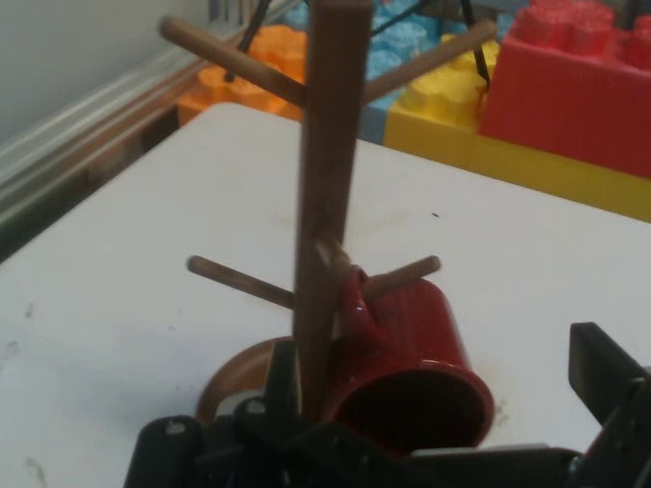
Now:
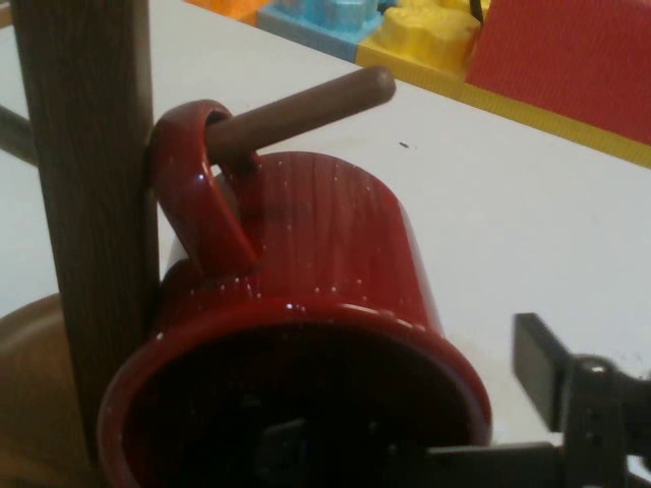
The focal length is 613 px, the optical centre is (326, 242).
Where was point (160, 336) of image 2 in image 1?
[352, 378]
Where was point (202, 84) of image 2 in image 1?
[291, 184]
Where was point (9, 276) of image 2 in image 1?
[210, 338]
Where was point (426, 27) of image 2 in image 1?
[442, 92]
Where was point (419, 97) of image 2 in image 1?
[443, 173]
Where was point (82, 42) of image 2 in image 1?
[322, 271]
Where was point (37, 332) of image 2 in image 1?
[243, 373]
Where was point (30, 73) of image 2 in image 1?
[301, 282]
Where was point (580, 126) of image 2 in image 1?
[573, 163]
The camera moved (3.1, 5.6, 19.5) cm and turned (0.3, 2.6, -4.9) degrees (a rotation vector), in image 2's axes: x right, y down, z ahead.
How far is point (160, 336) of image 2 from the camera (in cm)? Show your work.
Match in image 1: (352, 378)
Lens distortion: small
Without the rotation = (352, 378) rotated by (-0.3, -2.6, 4.9) degrees = (312, 382)
Disparity in x = 312 - 160 = 152 px
Pixels from centre = 312 - 326 = -14 px
Depth = (focal length × move right - pixels from centre × move ahead) / disparity = (613 × 3.1 - (-14) × 19.5) / 152 = (1900.3 - (-273)) / 152 = 2173.3 / 152 = 14.3 cm
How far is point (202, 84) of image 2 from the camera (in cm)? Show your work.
Match in image 1: (291, 184)
Lens distortion: small
Without the rotation = (291, 184) rotated by (-0.3, -2.6, 4.9) degrees = (268, 183)
Disparity in y = 183 - 84 = 99 px
Pixels from centre = 183 - 242 = -59 px
Depth = (focal length × move down - pixels from centre × move ahead) / disparity = (613 × 5.6 - (-59) × 19.5) / 99 = (3432.8 - (-1150.5)) / 99 = 4583.3 / 99 = 46.3 cm
